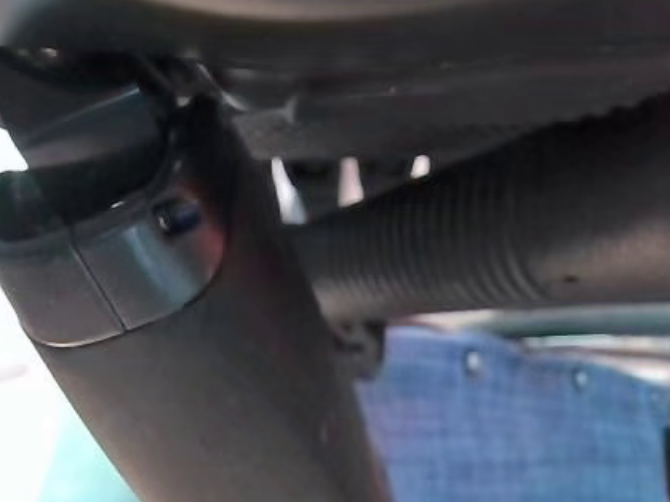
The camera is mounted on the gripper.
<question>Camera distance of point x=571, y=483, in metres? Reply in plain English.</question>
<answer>Point x=571, y=483 is at a depth of 0.299 metres.</answer>
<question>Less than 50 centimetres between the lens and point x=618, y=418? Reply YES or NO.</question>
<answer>YES.</answer>
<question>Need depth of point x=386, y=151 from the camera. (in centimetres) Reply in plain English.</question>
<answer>The distance between the lens and point x=386, y=151 is 7.9 centimetres.</answer>
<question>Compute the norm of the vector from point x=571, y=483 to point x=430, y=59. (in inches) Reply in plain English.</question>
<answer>The vector from point x=571, y=483 to point x=430, y=59 has a length of 13.1 inches.</answer>
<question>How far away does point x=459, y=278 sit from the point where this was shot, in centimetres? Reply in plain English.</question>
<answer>Point x=459, y=278 is at a depth of 7.6 centimetres.</answer>
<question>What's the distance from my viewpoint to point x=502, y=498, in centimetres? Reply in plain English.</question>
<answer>From the lens, point x=502, y=498 is about 26.2 centimetres away.</answer>
